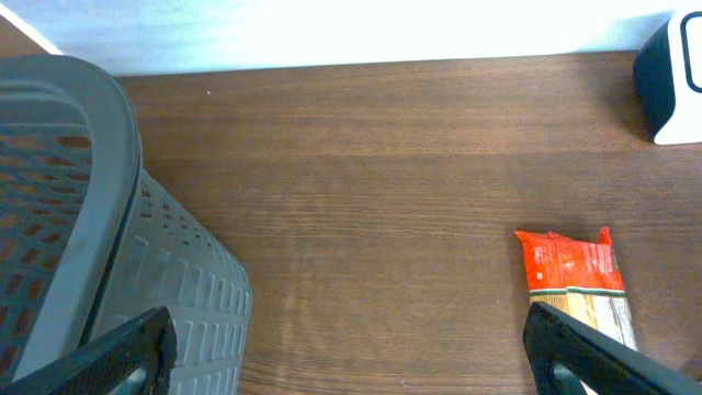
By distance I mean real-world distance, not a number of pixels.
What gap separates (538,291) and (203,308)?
0.310 m

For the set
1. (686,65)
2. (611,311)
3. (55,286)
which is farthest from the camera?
(686,65)

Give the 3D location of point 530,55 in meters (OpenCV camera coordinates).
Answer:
(0.242, -0.195, 0.480)

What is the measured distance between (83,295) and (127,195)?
1.63 inches

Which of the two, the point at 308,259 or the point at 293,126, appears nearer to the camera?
the point at 308,259

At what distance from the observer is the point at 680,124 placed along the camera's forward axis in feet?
1.248

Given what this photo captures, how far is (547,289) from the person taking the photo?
0.349 m

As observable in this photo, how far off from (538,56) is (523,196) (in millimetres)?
209

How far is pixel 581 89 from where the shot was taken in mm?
452

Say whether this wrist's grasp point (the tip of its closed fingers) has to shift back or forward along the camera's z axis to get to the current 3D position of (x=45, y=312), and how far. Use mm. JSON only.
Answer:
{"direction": "forward", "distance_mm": 33}

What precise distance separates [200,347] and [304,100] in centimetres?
34.6

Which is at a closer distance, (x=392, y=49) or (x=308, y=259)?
(x=308, y=259)

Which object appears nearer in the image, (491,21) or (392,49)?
(491,21)

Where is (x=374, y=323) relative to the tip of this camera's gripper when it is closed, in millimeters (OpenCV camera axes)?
(24, 98, 282)

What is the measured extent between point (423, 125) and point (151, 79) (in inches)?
16.65

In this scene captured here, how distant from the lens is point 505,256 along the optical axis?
387 millimetres

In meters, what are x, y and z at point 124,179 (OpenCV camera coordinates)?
(-0.096, -0.008, 0.149)

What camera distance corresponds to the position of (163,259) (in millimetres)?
204

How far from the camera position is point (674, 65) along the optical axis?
14.48 inches

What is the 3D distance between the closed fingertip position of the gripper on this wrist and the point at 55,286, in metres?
0.117

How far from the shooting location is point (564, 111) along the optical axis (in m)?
0.444

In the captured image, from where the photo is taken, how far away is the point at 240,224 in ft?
1.438

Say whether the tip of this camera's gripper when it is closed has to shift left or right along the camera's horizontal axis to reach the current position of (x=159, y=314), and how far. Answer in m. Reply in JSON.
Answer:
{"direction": "left", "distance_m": 0.048}

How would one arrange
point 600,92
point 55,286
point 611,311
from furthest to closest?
point 600,92 > point 611,311 > point 55,286

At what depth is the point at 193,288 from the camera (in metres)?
0.244

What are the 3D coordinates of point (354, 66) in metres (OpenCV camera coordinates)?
(0.004, -0.189, 0.510)

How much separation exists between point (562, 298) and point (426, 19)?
35.2 cm
